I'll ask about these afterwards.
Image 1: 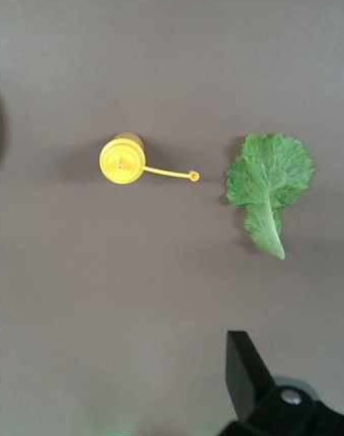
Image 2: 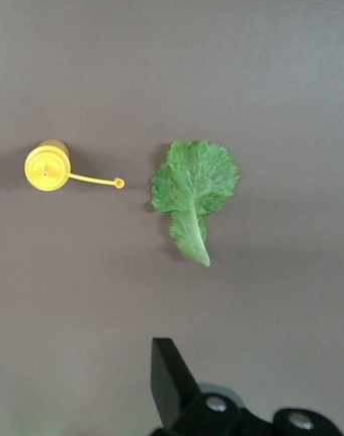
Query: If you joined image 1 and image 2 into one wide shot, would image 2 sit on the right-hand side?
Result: yes
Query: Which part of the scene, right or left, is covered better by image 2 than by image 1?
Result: right
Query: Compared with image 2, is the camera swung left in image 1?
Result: yes
